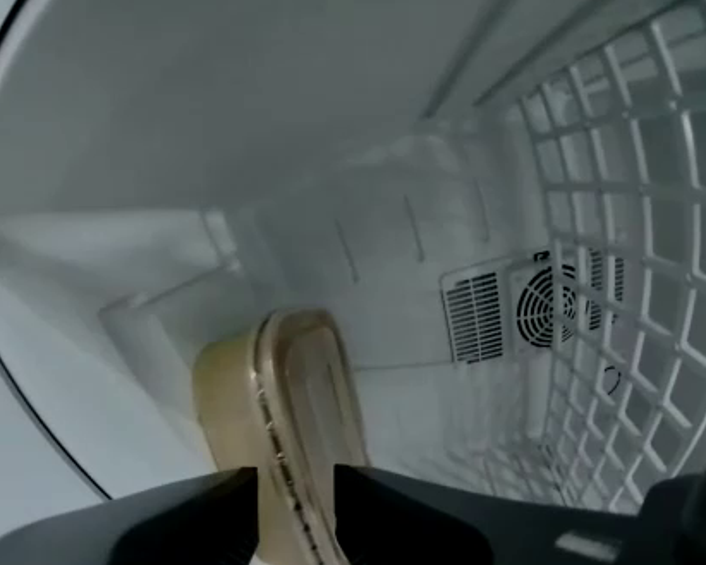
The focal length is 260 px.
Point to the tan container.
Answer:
[284, 411]

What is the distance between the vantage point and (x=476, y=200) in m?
0.208

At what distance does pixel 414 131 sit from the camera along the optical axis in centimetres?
19.4

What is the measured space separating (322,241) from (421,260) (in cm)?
8.3

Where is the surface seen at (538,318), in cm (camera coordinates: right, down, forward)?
(17.4, 2.6, 22.5)

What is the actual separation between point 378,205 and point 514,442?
0.304m

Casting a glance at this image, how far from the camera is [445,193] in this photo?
0.679 feet

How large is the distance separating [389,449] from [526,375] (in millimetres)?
173

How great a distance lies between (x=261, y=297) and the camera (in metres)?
0.220

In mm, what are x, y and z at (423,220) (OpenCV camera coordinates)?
(56, -50, 212)

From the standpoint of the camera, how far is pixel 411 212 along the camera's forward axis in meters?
0.211

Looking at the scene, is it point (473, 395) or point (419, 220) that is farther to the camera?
point (473, 395)

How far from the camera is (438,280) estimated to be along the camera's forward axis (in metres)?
0.224

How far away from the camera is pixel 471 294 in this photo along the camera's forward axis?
22.6 centimetres

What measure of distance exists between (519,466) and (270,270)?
1.104 ft

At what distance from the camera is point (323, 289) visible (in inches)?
8.86

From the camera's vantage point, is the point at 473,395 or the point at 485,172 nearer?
the point at 485,172
